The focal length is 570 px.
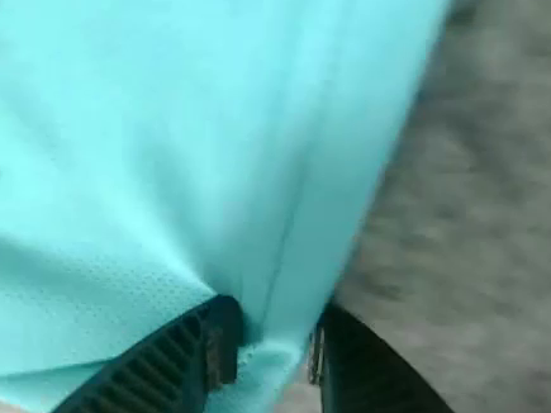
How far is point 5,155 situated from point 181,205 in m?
0.03

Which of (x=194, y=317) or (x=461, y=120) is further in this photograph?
(x=194, y=317)

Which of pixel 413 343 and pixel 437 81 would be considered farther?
pixel 413 343

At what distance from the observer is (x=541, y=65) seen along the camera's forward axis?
0.283 feet

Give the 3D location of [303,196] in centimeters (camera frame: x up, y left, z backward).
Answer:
(0.2, -0.5, -10.0)

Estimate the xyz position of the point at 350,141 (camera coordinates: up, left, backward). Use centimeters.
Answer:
(1.1, -1.2, -9.3)

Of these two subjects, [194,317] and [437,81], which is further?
[194,317]

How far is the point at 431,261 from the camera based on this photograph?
0.11 m

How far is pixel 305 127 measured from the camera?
0.09 meters

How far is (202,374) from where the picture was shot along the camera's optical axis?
111 millimetres

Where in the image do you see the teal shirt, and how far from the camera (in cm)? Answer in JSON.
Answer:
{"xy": [112, 81], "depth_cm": 9.3}

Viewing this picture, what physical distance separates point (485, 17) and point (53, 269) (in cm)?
9.2

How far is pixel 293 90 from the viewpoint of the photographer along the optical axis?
90 mm

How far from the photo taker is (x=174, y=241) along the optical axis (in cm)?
10.9

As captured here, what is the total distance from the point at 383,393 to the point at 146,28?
70 millimetres

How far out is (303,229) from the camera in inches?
4.10

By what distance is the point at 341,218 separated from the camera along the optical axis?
102mm

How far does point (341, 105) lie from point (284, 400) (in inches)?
3.14
